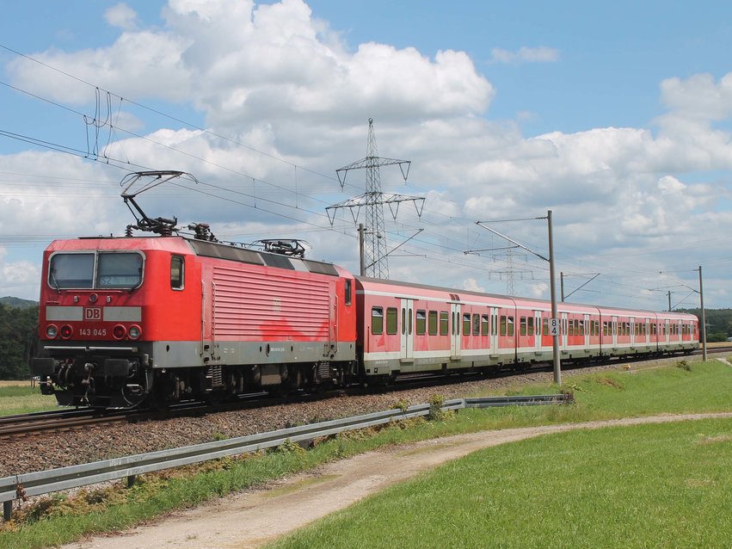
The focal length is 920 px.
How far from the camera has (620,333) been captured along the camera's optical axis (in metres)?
62.3

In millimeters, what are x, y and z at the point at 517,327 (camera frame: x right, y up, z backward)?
(7497, -2630, -46331)

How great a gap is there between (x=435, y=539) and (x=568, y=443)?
10.5 meters

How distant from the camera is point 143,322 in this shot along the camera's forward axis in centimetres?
1996

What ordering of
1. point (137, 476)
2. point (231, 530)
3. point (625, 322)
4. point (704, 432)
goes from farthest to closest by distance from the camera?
point (625, 322)
point (704, 432)
point (137, 476)
point (231, 530)

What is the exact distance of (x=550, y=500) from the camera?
12.4 m

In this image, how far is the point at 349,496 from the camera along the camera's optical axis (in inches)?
596

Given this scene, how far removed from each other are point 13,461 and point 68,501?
263 centimetres

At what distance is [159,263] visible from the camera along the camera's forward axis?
20.4 meters

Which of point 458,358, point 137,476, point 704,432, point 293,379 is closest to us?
point 137,476

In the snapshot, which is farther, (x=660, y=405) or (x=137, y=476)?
(x=660, y=405)

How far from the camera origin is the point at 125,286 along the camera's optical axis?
20337 millimetres

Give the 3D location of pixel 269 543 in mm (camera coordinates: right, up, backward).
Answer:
(-1188, -3311, -11341)

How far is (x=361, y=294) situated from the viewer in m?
32.0

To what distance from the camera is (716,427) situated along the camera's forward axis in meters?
21.8

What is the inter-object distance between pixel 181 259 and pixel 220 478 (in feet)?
22.9

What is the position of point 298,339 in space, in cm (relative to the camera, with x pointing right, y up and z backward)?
(-198, -189, -2680)

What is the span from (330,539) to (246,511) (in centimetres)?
376

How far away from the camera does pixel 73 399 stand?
2054cm

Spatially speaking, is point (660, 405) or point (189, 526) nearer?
point (189, 526)

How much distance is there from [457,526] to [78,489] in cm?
637

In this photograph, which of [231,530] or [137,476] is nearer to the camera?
[231,530]

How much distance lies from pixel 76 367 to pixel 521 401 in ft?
46.9
